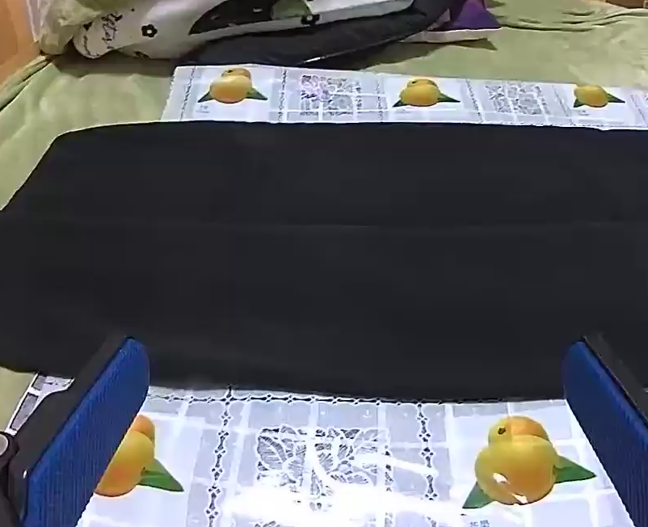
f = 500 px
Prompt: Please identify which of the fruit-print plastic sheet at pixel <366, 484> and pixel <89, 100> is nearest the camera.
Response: fruit-print plastic sheet at pixel <366, 484>

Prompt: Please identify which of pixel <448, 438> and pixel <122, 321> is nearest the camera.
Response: pixel <448, 438>

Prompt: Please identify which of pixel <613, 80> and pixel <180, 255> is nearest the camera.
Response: pixel <180, 255>

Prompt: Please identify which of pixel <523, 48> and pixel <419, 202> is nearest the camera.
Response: pixel <419, 202>

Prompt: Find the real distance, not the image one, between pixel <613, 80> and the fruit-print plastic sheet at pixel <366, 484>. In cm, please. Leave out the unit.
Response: 71.3

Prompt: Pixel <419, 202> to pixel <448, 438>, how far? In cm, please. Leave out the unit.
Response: 22.2

